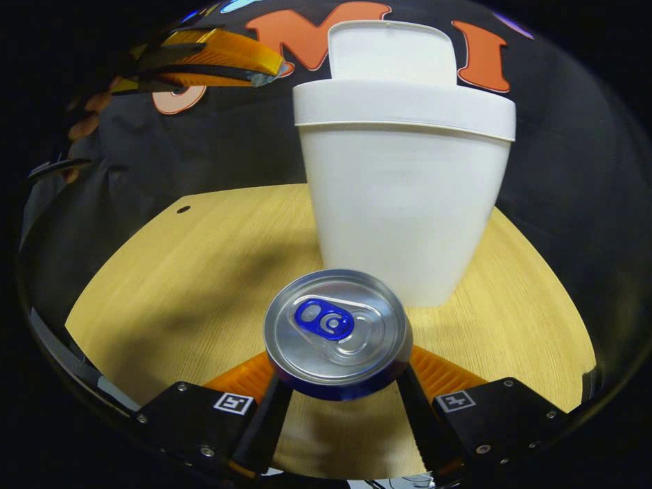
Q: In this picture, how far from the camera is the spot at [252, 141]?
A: 49.3 cm.
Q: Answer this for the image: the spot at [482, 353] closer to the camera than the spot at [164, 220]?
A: Yes.
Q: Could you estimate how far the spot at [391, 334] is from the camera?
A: 8.5 cm.
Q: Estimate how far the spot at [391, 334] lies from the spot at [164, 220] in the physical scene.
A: 66.2 cm.
